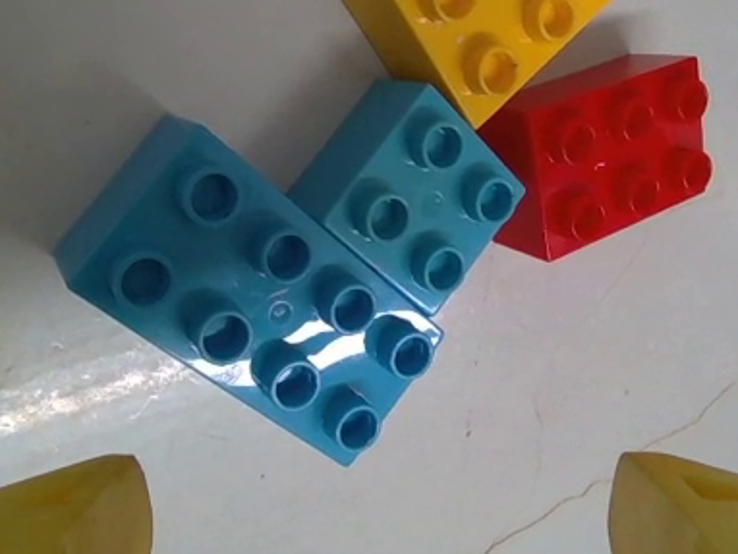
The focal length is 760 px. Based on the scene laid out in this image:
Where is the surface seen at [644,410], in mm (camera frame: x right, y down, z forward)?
(77, 37, 216)

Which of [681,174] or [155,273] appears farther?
[681,174]

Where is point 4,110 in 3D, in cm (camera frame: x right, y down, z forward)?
(-5.8, -2.7, 11.9)

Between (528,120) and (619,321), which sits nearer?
(528,120)

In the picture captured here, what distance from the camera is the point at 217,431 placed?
15.4 centimetres

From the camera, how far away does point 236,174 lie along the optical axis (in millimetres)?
119

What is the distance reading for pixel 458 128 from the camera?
0.453ft

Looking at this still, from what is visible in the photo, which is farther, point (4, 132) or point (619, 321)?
point (619, 321)

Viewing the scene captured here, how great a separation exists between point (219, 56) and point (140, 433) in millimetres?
72

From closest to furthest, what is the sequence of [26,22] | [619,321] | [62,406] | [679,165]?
[26,22], [62,406], [679,165], [619,321]

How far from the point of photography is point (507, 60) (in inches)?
5.36

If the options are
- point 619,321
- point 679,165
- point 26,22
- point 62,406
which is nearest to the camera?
point 26,22

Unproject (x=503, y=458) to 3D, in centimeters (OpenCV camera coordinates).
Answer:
(3.4, 4.5, 19.4)

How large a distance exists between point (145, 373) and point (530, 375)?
0.310ft

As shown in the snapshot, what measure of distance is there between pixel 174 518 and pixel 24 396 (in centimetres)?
4.0

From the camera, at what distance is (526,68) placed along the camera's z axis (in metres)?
0.142

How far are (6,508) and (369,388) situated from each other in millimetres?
75

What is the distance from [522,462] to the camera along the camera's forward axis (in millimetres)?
198

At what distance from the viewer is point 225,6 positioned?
130mm

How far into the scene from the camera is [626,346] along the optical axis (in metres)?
0.205

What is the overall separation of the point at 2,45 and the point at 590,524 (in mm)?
188

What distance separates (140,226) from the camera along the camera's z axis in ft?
0.378

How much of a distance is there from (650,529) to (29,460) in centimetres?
10.5
